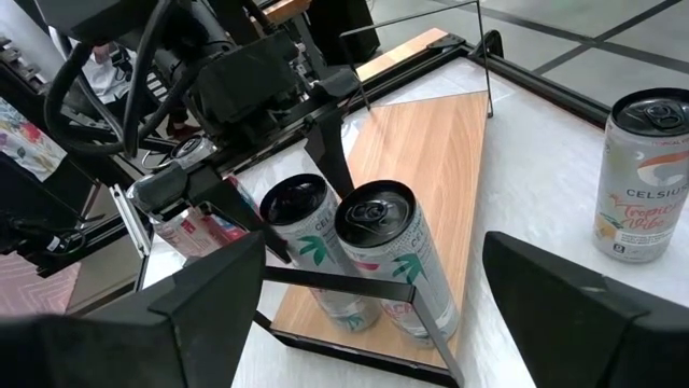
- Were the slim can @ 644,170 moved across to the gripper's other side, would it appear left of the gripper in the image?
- yes
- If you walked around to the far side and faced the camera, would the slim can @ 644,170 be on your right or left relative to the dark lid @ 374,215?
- left
